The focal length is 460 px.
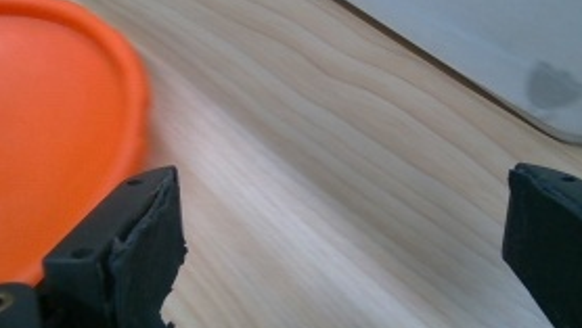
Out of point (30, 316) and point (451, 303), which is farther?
point (451, 303)

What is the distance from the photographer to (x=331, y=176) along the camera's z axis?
0.167 metres

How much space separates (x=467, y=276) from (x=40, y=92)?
17.5 centimetres

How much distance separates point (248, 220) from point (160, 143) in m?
0.049

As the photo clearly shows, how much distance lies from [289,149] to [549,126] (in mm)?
98

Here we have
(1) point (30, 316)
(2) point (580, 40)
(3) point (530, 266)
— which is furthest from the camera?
(2) point (580, 40)

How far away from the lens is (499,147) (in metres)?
0.171

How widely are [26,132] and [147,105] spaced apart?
0.151ft

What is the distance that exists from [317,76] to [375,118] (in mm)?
32

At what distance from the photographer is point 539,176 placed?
3.34 inches

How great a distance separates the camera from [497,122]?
0.177m

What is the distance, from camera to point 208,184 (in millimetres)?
168

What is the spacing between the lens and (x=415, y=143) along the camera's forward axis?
0.569 ft

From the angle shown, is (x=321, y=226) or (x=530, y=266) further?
(x=321, y=226)

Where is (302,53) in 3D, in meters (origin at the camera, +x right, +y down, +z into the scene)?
(0.005, -0.049, 0.199)

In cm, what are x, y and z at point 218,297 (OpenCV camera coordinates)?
(-2.3, 4.3, 14.7)

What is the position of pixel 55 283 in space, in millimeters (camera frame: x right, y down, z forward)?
(-33, 17, 64)

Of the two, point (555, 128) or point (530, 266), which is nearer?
point (530, 266)

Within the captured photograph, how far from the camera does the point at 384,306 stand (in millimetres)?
143

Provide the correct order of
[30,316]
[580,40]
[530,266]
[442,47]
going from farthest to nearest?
[442,47] → [580,40] → [530,266] → [30,316]

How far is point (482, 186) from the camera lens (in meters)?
0.163

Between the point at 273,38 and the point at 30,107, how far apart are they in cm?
10.4

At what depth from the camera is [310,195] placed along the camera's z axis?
164mm
